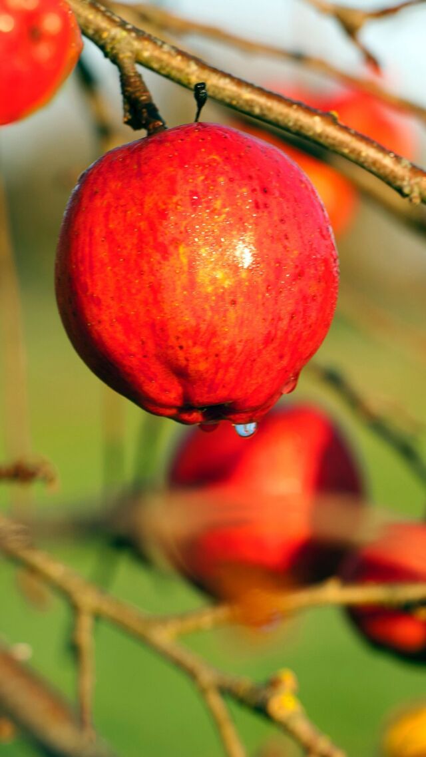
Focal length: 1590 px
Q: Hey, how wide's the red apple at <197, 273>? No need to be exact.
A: 0.07 meters
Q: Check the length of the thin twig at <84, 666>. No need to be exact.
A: 0.04 meters
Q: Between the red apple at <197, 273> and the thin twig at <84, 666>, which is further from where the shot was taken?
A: the thin twig
